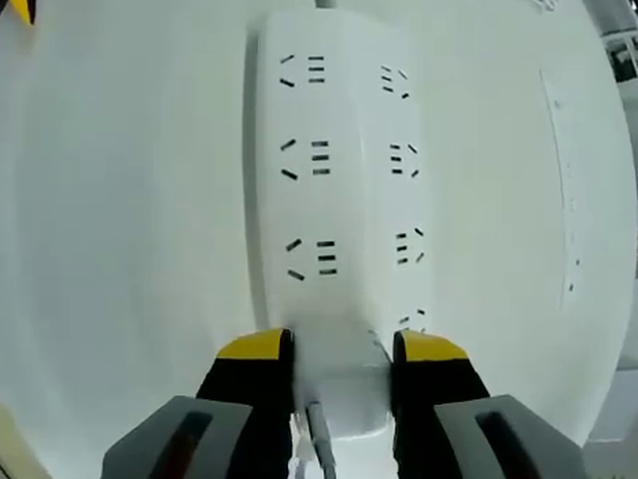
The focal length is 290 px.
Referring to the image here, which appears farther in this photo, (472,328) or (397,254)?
(472,328)

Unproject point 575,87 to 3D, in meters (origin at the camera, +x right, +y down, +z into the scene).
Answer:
(0.392, -0.224, 0.265)

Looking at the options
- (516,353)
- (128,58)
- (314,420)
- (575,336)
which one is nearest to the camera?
(314,420)

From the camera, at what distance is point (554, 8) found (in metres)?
0.262

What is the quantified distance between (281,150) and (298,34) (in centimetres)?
6.4

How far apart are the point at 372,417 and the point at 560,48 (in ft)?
1.732

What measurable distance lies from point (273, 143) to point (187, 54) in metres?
0.082

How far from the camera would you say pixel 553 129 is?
0.235 metres

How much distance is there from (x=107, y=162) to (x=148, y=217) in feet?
0.131

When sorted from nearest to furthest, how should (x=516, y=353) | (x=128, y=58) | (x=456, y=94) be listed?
(x=128, y=58), (x=456, y=94), (x=516, y=353)

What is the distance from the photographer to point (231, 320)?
0.485ft

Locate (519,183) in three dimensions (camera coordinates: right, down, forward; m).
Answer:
(0.179, -0.047, 0.212)

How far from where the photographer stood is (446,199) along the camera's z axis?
185 mm

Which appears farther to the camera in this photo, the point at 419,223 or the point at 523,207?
the point at 523,207

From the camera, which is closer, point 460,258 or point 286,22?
point 286,22

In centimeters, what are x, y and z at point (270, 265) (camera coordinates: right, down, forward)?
(-2.3, 1.2, 13.6)

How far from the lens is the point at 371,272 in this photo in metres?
0.137

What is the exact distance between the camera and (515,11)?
0.712ft

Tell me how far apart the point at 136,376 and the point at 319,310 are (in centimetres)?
11.8

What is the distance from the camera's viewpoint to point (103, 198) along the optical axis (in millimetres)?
123

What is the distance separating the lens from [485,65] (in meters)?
0.196

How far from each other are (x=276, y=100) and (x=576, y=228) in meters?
0.375

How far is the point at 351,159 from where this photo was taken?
0.132 m
